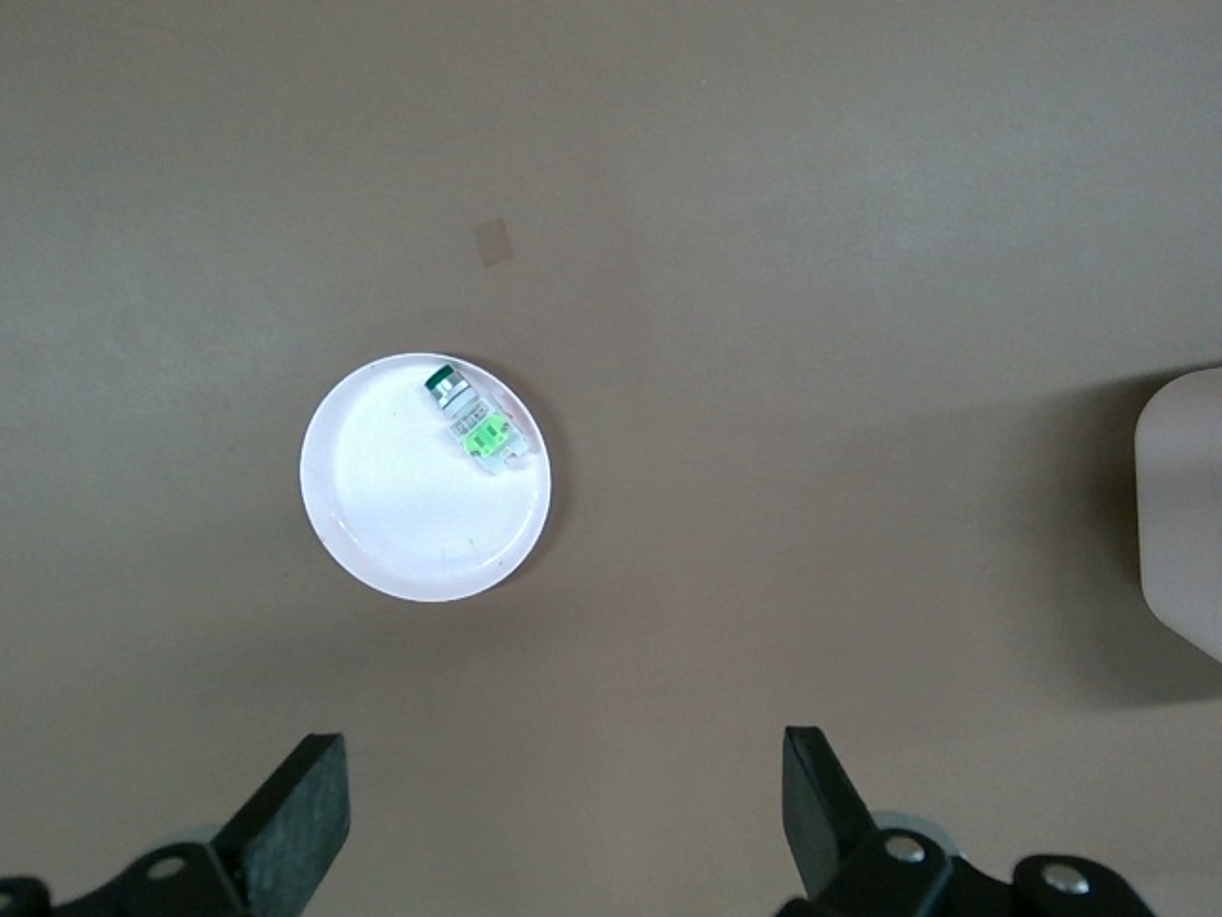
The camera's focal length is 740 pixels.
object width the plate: 185 mm
